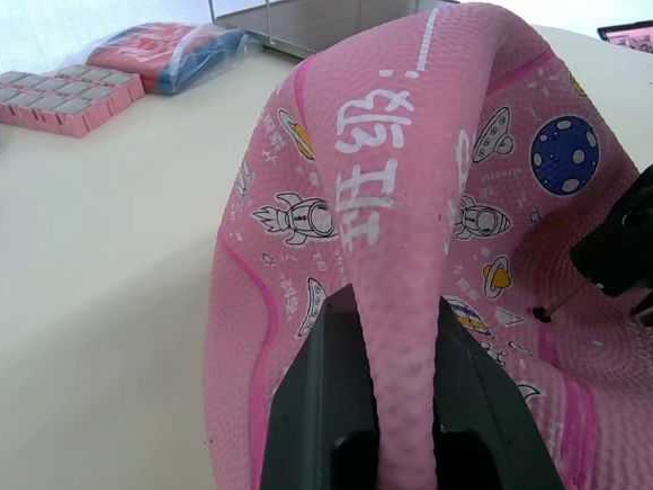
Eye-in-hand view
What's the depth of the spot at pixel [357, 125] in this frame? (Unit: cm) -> approximately 7.5 cm
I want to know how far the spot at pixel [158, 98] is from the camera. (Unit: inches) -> approximately 16.7 in
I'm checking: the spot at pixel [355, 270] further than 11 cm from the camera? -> no
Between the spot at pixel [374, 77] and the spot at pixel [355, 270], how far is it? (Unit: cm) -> approximately 3.9 cm
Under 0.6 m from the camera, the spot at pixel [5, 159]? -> yes
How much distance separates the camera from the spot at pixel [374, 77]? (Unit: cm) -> approximately 8.3 cm
